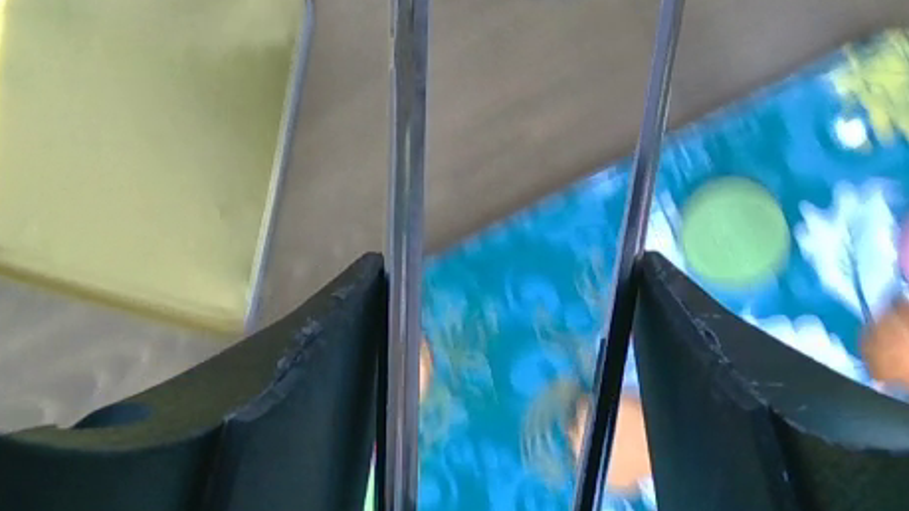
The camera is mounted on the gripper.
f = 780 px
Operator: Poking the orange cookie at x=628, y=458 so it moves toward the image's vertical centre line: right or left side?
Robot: right
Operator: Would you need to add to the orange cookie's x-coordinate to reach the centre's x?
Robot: no
